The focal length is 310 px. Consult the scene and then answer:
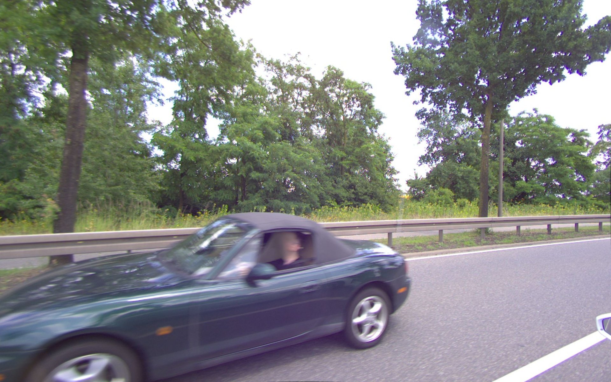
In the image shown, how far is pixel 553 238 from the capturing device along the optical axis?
1060 centimetres

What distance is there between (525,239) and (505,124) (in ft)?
109

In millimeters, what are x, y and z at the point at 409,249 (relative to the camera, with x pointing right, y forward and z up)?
(1118, 3450, -591)

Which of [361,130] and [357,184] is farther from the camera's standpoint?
[361,130]

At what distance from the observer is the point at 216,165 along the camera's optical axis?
55.4 ft

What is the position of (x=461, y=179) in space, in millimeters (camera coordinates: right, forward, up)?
(13625, 27702, 1191)

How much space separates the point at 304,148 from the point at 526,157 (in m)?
26.9

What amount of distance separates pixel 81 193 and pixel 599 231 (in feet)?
65.3

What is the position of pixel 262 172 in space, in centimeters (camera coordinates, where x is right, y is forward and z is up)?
(-237, 1628, 106)

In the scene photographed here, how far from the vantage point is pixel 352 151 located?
81.4ft

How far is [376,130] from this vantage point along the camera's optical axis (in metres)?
31.1

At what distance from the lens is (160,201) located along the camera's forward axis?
2041cm

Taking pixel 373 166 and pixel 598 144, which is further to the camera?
pixel 598 144

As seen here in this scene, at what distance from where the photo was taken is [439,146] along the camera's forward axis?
3031 cm

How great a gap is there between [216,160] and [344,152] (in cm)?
1114

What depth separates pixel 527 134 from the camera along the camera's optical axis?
3644cm

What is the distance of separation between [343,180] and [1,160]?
737 inches

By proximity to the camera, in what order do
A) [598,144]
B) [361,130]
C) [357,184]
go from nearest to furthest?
[357,184] < [361,130] < [598,144]

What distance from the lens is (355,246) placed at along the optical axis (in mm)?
4019

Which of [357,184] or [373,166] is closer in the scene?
[357,184]

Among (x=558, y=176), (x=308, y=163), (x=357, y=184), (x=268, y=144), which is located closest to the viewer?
(x=268, y=144)

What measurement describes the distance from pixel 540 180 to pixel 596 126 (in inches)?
967

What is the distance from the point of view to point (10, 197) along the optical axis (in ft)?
41.5
